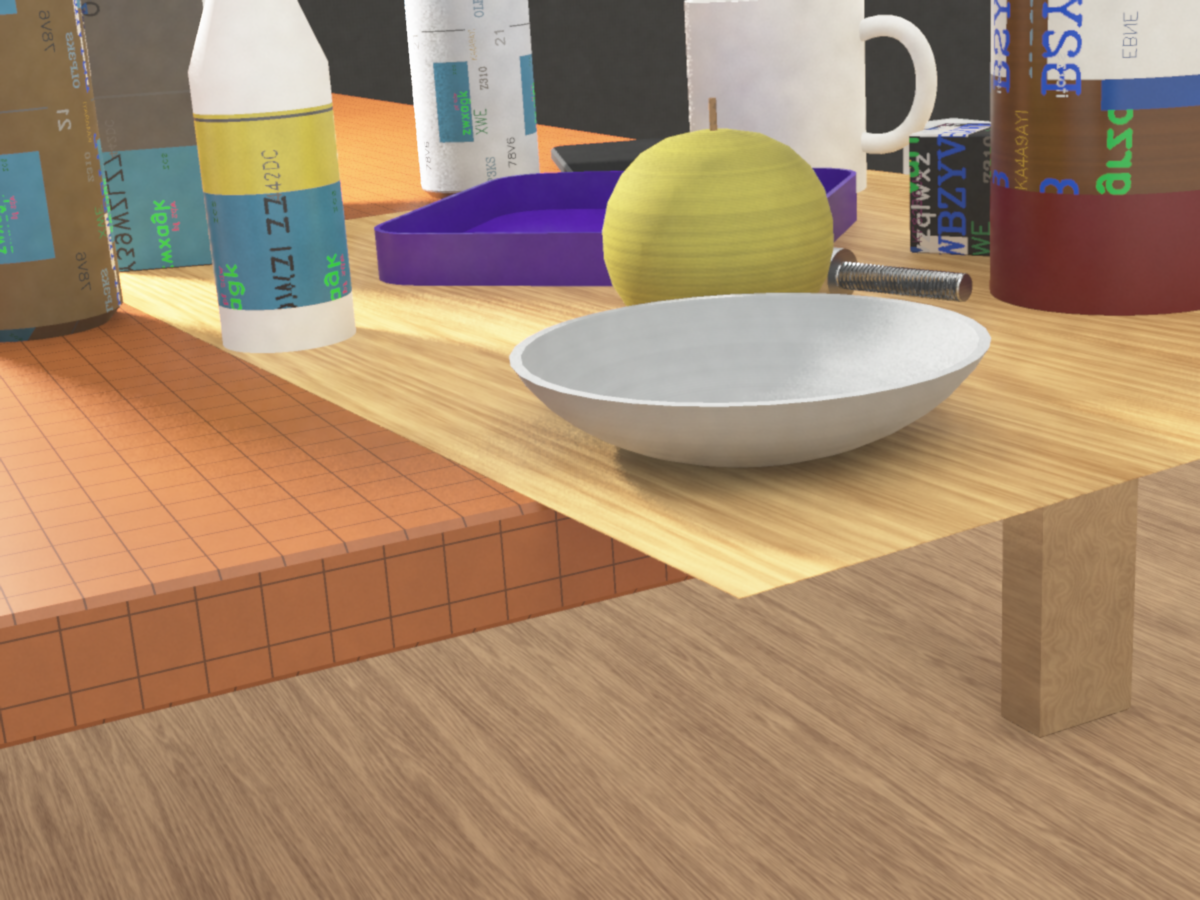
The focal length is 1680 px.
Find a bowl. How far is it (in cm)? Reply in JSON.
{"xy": [750, 368], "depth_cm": 48.5}
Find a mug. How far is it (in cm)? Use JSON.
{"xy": [799, 75], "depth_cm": 81.1}
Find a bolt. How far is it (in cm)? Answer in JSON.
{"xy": [893, 280], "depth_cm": 57.9}
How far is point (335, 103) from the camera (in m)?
1.58
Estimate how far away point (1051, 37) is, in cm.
53.9
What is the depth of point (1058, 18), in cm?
53.6
